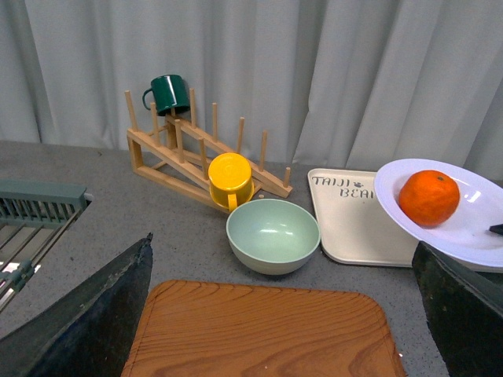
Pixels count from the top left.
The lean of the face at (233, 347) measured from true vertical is 89°.
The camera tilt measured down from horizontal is 33°.
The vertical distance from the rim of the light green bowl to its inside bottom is 2 inches.
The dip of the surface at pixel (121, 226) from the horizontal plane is 0°.
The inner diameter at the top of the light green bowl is 5 inches.
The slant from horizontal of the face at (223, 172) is 38°.
